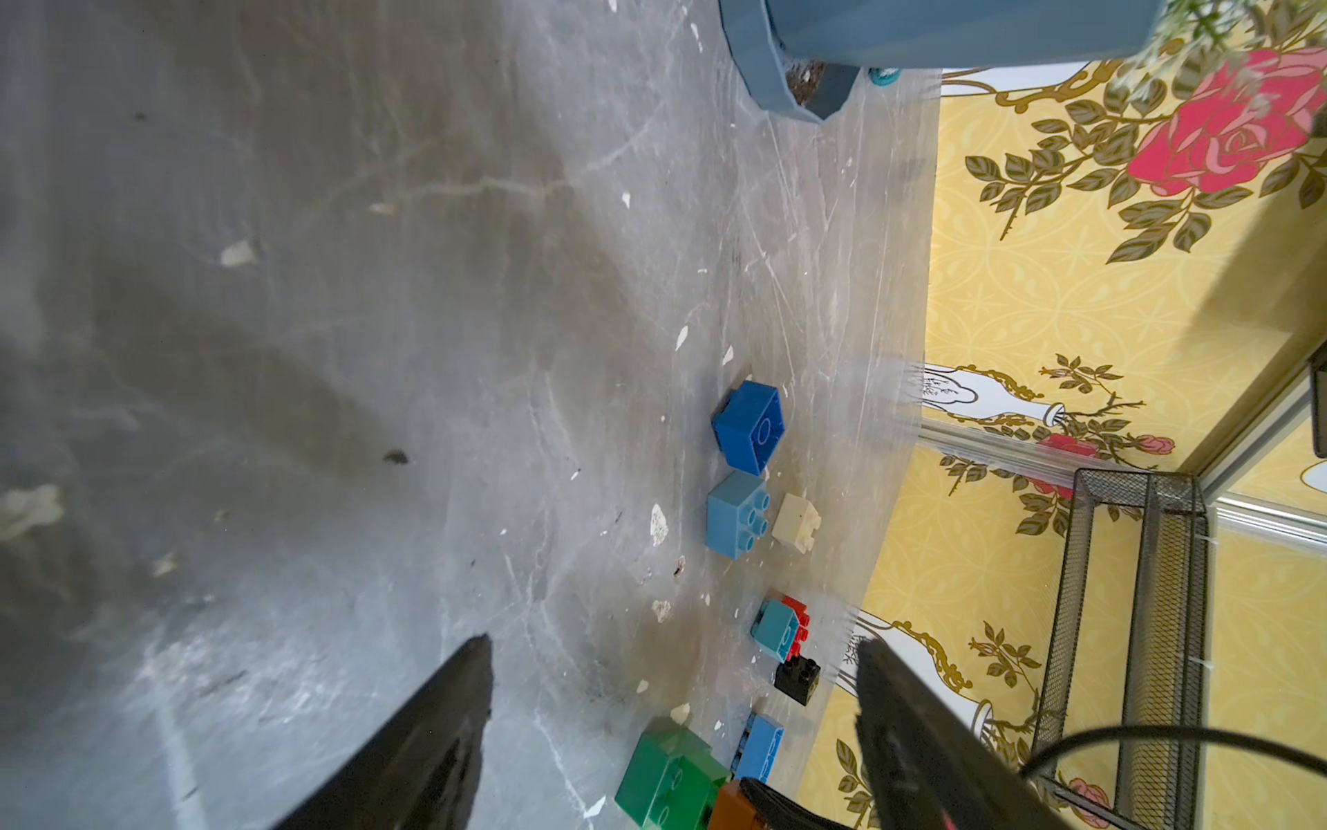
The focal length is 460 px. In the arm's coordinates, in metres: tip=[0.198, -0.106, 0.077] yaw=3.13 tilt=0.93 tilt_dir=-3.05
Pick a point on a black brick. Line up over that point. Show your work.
Black brick: pixel (797, 678)
Where the gripper would land: (474, 532)
Offset right in the image ≈ 0.256 m
Offset up in the image ≈ -0.292 m
Image right, in the arm's axes = (cos(yaw), sin(yaw)) = (cos(3.13), sin(3.13)) = (-1.000, 0.012)
Image up, in the arm's axes = (-sin(yaw), cos(yaw)) = (-0.012, -1.000)
Move = offset right * image right + offset up * image up = 0.256 * (-1.000, 0.012) + (-0.292) * (-0.012, -1.000) = (-0.252, 0.295) m
New position = tip + move = (0.198, -0.106) + (-0.252, 0.295) = (-0.054, 0.189) m
Length of the move = sqrt((-0.252)^2 + 0.295^2) = 0.388 m
Lined up before moving (within 0.02 m)? 0.388 >= 0.02, so no
